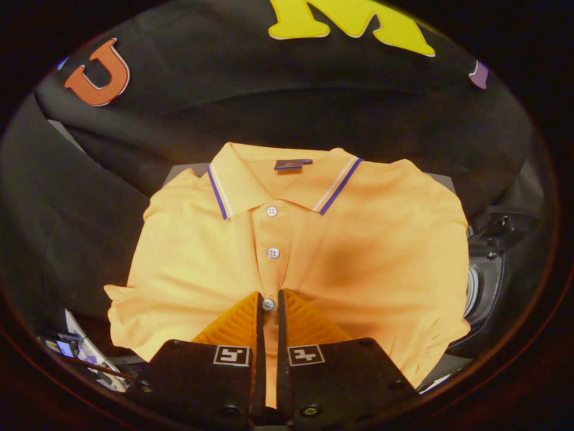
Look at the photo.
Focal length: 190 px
Operator: Out of the small dark label at <293, 163> and the orange polo shirt at <363, 263>, which is closer in? Tell me briefly.
Robot: Closer: the orange polo shirt
Operator: How far is pixel <278, 299> from the small dark label at <293, 163> in cm? Round it. Tell me briefly.
Robot: Estimated: 14 cm.
Operator: Hey, which is nearer the camera, the open collar at <220, 188> or pixel <326, 249>? Tell me briefly.
Robot: Pixel <326, 249>, I think.
Operator: Looking from the camera, how much further away is pixel <417, 123> than the top button at <271, 211> in cm? Round it. Tell me briefly.
Robot: About 25 cm further away.
Operator: dist the top button at <271, 211> to the orange polo shirt at <363, 263> in cm? Round it. Tell me briefly.
Robot: Roughly 9 cm in a straight line.
Operator: How much is the distance from the open collar at <220, 188> to pixel <417, 123> in cm? Round it. Tell me briefly.
Robot: Close to 59 cm.
Operator: Please estimate how far pixel <377, 90> lies from pixel <280, 238>. (Unit: cm) Round it. Tell me briefly.
Robot: Approximately 48 cm.
Operator: Does pixel <377, 90> fall at a range of less than 20 cm from the camera?
Robot: no
